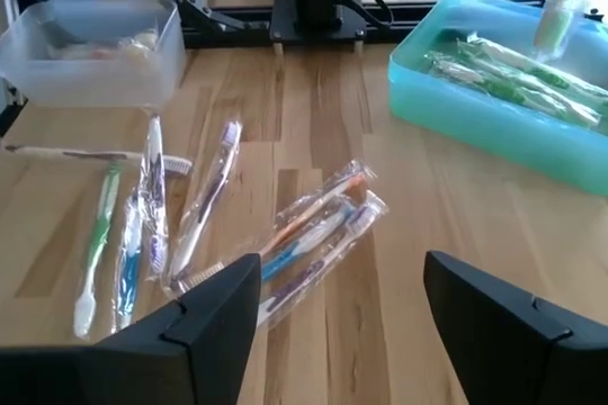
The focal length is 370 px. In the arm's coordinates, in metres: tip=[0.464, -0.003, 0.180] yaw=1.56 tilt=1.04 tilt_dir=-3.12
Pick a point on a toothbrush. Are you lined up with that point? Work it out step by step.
Toothbrush: pixel (86, 304)
Spot straight below the gripper: (345, 393)
Error right in the image ≈ -0.196 m
Error up in the image ≈ 0.059 m
Image right, in the arm's axes = (cos(yaw), sin(yaw)) = (cos(1.56), sin(1.56)) = (0.011, 1.000)
Image up, in the arm's axes = (-sin(yaw), cos(yaw)) = (-1.000, 0.011)
Move = error right × image right + error up × image up = -0.196 × (0.011, 1.000) + 0.059 × (-1.000, 0.011) = (-0.061, -0.195) m
Target = tip + move = (0.464, -0.003) + (-0.061, -0.195) = (0.403, -0.198) m
Length of the move = √((-0.061)² + (-0.195)²) = 0.204 m
Lined up (within 0.02 m)? 0.204 ≥ 0.02, so no
